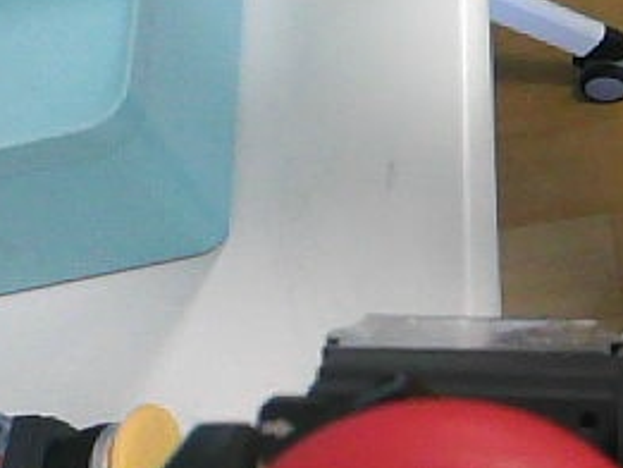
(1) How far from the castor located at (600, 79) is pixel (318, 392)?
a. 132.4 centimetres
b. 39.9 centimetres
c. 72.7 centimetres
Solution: a
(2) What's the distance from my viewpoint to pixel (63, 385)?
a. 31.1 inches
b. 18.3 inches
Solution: b
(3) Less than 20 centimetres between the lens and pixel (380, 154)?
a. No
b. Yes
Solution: a
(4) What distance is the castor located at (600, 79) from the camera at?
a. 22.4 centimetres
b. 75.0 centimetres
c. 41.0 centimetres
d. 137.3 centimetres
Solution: d
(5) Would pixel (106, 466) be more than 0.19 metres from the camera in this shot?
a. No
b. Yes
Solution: b
